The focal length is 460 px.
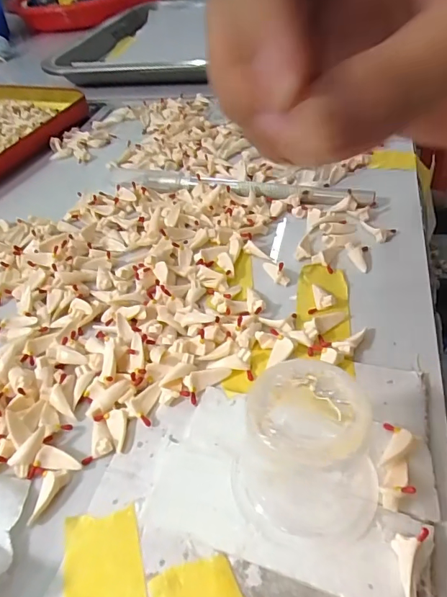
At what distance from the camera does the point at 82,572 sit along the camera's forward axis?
4.60 inches

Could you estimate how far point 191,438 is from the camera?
13.9cm

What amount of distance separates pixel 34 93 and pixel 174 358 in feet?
1.074

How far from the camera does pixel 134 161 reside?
0.939ft

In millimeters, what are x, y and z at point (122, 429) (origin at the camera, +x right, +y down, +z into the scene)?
(-32, 42, 146)

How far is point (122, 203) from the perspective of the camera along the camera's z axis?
245mm

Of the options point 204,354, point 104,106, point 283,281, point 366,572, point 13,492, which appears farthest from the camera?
point 104,106

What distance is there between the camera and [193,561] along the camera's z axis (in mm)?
116

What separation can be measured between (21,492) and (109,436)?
0.029m

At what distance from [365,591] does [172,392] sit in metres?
0.075

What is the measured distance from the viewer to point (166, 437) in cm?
14.3

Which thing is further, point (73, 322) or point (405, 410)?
point (73, 322)

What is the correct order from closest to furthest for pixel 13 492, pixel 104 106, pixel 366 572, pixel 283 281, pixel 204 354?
pixel 366 572, pixel 13 492, pixel 204 354, pixel 283 281, pixel 104 106

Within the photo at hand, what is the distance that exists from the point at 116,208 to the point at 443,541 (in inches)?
7.94

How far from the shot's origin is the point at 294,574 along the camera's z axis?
0.363ft

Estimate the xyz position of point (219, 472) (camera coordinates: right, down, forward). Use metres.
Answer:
(-0.001, 0.049, 0.129)

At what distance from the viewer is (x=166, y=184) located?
0.254 metres

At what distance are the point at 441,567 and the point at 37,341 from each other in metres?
0.150

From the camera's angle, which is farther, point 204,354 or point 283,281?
point 283,281

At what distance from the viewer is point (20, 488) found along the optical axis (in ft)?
0.448

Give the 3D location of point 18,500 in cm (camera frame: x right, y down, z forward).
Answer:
(-5.9, 5.9, 13.3)

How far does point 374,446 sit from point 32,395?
0.372 ft

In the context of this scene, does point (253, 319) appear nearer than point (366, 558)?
No
